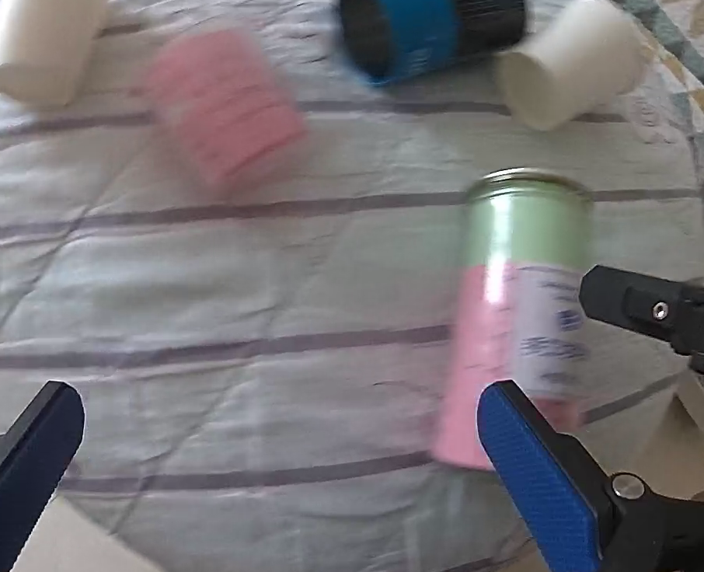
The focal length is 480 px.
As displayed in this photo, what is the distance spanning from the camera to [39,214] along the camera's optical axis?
203mm

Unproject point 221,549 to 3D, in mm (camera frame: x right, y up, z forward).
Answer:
(-56, -124, 194)

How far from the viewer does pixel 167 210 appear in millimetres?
220

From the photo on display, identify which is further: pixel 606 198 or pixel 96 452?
pixel 606 198

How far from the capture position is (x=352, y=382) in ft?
0.73

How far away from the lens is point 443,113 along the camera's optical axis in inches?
10.49

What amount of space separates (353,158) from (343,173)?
0.01 m

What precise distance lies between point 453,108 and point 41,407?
0.26 m

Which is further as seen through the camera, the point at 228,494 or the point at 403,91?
the point at 403,91

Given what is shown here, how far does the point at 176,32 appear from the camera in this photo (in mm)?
241

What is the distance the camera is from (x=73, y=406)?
3.75 inches

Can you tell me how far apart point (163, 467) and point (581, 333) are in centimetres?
19.2

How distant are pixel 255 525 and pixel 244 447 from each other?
0.127 ft

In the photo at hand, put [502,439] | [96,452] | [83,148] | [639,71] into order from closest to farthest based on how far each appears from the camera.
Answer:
[502,439]
[96,452]
[83,148]
[639,71]

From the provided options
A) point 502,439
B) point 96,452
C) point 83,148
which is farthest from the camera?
point 83,148

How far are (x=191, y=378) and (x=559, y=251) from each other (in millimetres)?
171

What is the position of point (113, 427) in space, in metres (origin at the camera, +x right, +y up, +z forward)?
(-0.106, -0.068, 0.194)

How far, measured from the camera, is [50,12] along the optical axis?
0.578 feet

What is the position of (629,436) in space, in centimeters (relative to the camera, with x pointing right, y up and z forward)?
(17.8, -9.6, 25.5)

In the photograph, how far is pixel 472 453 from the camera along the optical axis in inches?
7.21

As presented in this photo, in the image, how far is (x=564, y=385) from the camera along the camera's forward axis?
0.18m

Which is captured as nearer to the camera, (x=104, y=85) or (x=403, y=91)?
(x=104, y=85)

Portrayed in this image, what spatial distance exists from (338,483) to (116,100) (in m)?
0.23
